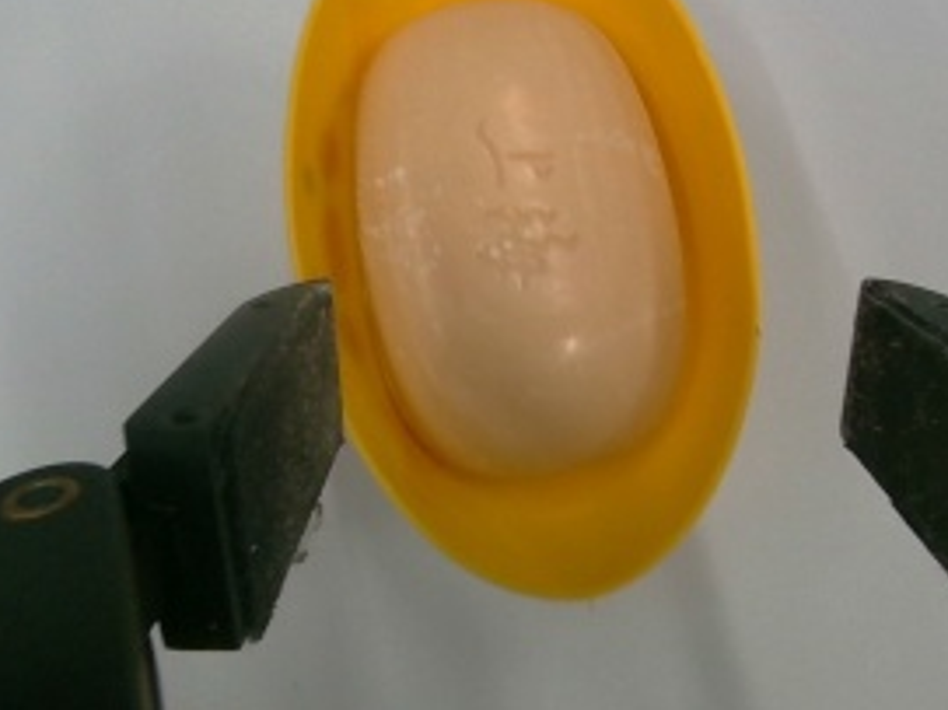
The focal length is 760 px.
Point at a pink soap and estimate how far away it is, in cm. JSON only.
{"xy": [522, 229], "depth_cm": 12.5}
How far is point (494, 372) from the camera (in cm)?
12.5
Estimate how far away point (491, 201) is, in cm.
12.6
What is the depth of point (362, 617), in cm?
16.1
